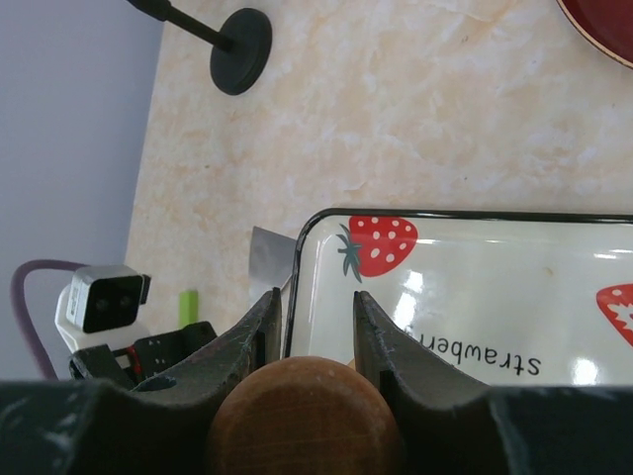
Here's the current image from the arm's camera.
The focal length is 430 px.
### I want to know how far the spot at pixel 371,401 is from the camera. Give it in centimeters. Roughly is fine. Tell me briefly.
7 cm.

### I want to know how far the spot at pixel 367,52 is from the camera. Give it in centimeters. Roughly is fine. Tell me briefly.
42 cm.

### I want to know how far the spot at pixel 105,214 is from the camera. Give it in centimeters. Roughly is fine. Tell me briefly.
74 cm.

### I want to know how far the spot at pixel 516,275 is from the camera. Give it in centimeters. Roughly is fine. Tell me briefly.
30 cm.

